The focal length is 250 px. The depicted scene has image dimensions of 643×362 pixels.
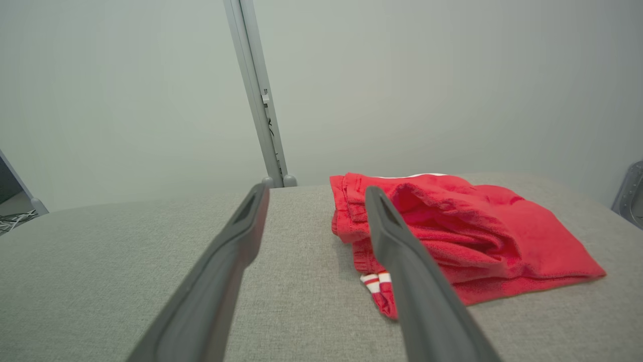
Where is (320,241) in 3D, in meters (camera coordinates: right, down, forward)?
(-0.001, 0.075, 0.302)

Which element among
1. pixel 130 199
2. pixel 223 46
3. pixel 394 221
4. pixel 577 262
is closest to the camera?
pixel 394 221

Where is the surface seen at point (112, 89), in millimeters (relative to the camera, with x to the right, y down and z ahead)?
(-601, -261, 691)

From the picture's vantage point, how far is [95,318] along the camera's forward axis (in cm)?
24.0

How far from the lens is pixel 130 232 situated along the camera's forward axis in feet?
1.26

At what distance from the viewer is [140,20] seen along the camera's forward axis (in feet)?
1.98

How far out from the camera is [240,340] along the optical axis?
0.675ft

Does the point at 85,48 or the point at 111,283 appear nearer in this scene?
the point at 111,283

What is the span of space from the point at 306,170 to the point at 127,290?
557 mm

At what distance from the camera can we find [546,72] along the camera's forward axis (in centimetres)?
58.5

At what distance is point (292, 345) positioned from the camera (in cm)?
19.9

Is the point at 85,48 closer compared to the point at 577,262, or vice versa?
the point at 577,262

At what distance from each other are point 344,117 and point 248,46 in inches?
12.19

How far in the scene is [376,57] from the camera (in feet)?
2.00

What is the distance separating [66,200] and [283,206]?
106.8 centimetres

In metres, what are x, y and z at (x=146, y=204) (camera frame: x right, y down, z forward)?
(-0.350, 0.049, 0.489)

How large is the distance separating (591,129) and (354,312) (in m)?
0.85

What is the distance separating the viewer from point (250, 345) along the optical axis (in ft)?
0.66

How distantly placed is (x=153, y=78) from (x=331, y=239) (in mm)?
697

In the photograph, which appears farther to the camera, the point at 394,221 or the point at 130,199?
the point at 130,199

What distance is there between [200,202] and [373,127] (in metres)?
0.48

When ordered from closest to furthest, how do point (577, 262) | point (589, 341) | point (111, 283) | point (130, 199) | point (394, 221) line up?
point (394, 221) < point (589, 341) < point (577, 262) < point (111, 283) < point (130, 199)

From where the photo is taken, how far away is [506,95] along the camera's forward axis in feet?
2.04
